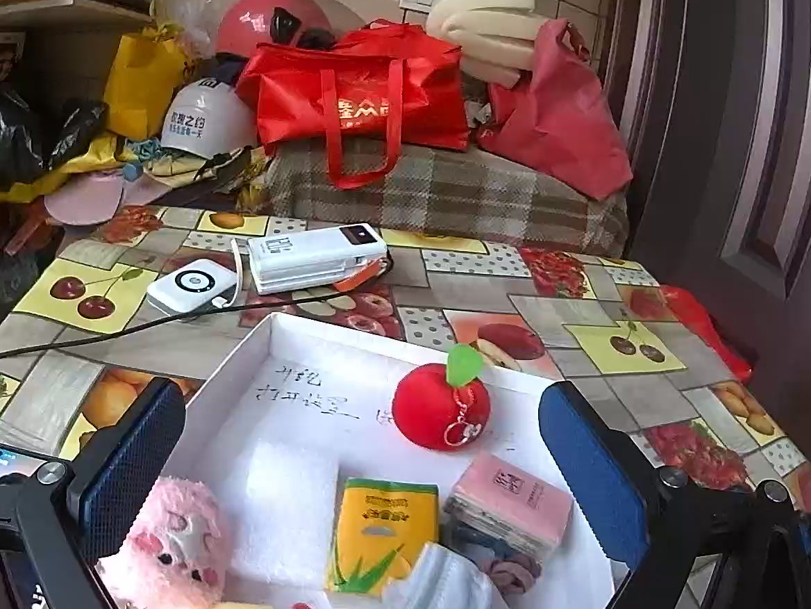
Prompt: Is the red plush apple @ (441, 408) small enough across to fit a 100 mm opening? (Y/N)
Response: Y

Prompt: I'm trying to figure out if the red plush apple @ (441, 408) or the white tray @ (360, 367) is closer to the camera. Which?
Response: the red plush apple

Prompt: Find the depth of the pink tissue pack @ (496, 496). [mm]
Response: roughly 214 mm

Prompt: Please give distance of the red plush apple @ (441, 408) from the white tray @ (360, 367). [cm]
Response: roughly 9.0 cm

